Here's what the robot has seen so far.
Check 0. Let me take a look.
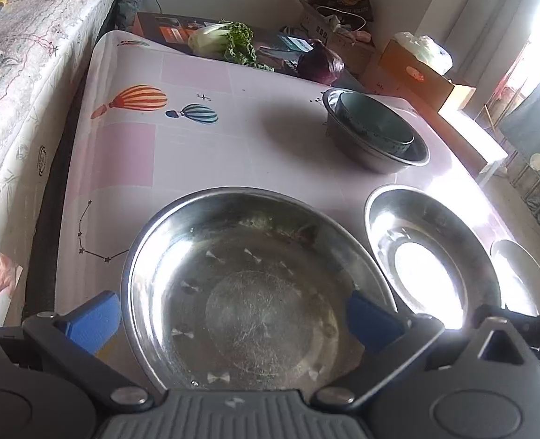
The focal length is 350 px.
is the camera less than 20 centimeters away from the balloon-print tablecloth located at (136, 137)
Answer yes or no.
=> No.
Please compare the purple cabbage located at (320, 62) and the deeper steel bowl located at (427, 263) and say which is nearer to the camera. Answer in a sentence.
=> The nearer to the camera, of the purple cabbage located at (320, 62) and the deeper steel bowl located at (427, 263), is the deeper steel bowl.
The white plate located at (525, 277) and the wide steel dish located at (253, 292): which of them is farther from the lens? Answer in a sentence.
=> Looking at the white plate located at (525, 277) and the wide steel dish located at (253, 292), the one further back is the white plate.
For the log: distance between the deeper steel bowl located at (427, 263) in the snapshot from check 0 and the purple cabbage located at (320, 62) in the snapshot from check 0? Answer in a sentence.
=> The actual distance between the deeper steel bowl located at (427, 263) in the snapshot from check 0 and the purple cabbage located at (320, 62) in the snapshot from check 0 is close to 49.2 centimeters.
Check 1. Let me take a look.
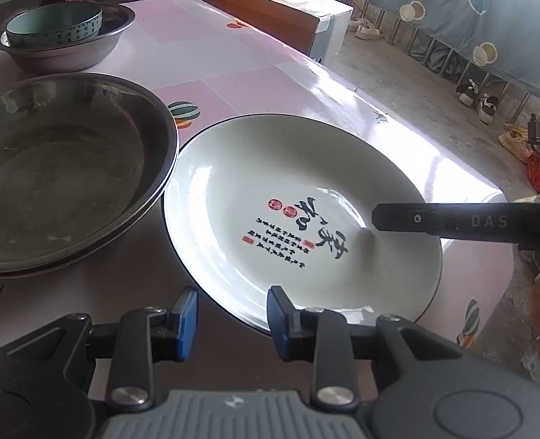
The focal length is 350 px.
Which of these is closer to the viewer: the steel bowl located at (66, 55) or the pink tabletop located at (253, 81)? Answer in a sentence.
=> From the camera's viewpoint, the closer of the steel bowl located at (66, 55) and the pink tabletop located at (253, 81) is the steel bowl.
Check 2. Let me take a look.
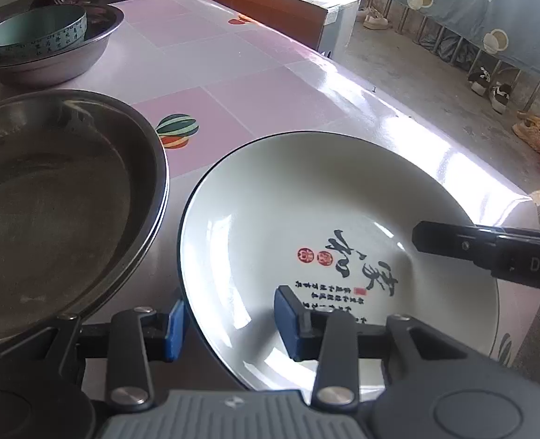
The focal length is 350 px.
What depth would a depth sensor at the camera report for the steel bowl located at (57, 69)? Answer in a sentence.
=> In this image, the depth of the steel bowl located at (57, 69) is roughly 25.5 centimeters.
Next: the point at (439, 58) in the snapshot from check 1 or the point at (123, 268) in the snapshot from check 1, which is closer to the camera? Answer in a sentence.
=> In the depth comparison of the point at (439, 58) in the snapshot from check 1 and the point at (123, 268) in the snapshot from check 1, the closer one is the point at (123, 268) in the snapshot from check 1.
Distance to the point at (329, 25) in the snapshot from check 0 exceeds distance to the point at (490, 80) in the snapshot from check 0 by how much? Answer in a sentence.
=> The point at (329, 25) in the snapshot from check 0 is more remote from the camera than the point at (490, 80) in the snapshot from check 0 by 23.0 centimeters.
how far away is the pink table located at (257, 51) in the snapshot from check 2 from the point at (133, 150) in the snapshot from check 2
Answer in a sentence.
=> The distance from the point at (133, 150) in the snapshot from check 2 to the pink table located at (257, 51) in the snapshot from check 2 is 23.6 centimeters.
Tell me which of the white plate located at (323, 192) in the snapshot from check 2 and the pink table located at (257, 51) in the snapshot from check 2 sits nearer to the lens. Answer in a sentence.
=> Looking at the white plate located at (323, 192) in the snapshot from check 2 and the pink table located at (257, 51) in the snapshot from check 2, the camera sits closer to the white plate.
